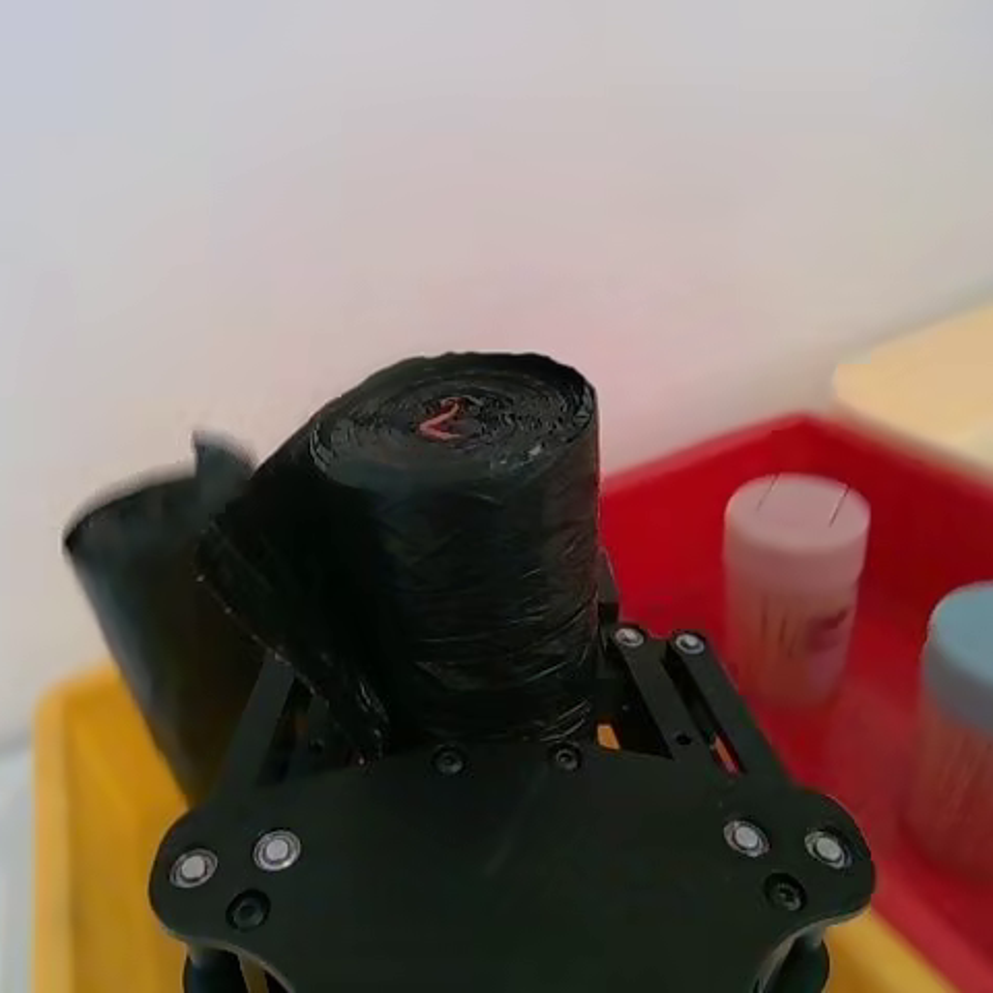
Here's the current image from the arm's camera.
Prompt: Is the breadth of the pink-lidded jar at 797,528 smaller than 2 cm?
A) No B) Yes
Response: A)

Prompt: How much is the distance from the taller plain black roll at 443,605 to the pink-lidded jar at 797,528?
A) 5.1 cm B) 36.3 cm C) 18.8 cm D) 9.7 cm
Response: C)

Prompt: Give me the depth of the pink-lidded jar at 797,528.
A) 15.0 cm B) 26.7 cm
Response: B)

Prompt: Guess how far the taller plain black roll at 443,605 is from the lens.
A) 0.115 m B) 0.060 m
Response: A)

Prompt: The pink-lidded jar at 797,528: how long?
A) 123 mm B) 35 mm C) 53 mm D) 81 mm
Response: D)

